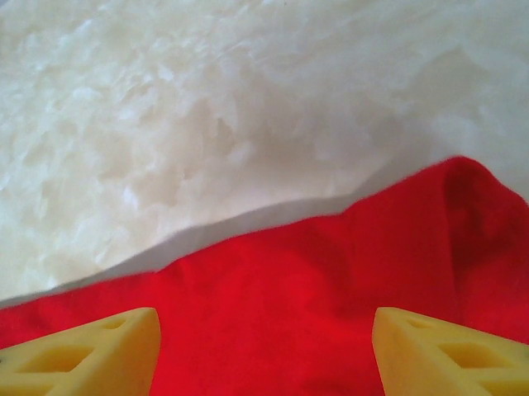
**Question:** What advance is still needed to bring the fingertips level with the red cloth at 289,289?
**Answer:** Estimated 5.4 centimeters.

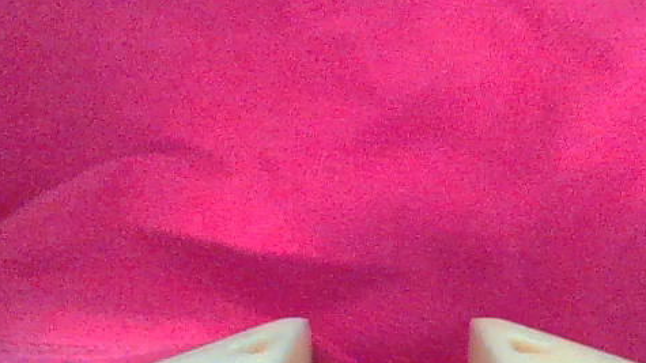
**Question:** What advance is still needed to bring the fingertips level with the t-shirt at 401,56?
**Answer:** Estimated 7.2 centimeters.

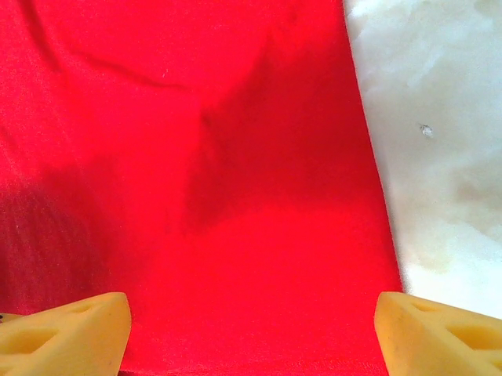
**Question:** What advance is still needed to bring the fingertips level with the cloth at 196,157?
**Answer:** Estimated 12.0 centimeters.

